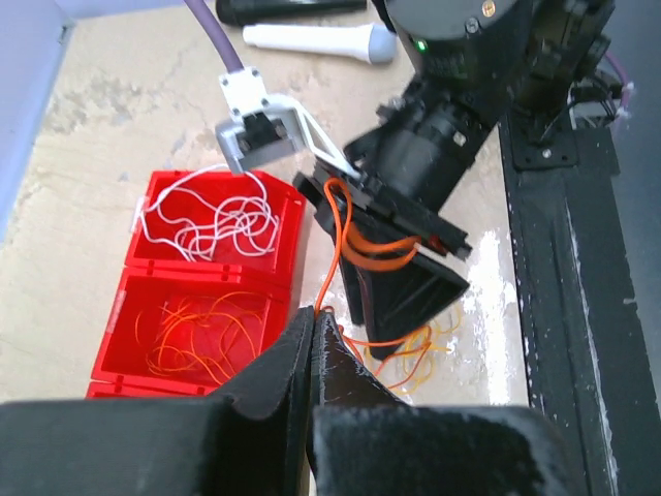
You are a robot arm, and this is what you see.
Tell me which of the point at <538, 205> and the point at <92, 192> sits nearer to the lens.
=> the point at <538, 205>
So which is further, the point at <573, 384> or the point at <147, 167>?
=> the point at <147, 167>
What distance separates the point at <43, 348> from the camera, in m?
=> 0.512 meters
Which is nearer to us in this shot, the point at <310, 45> or the point at <439, 390>?
=> the point at <439, 390>
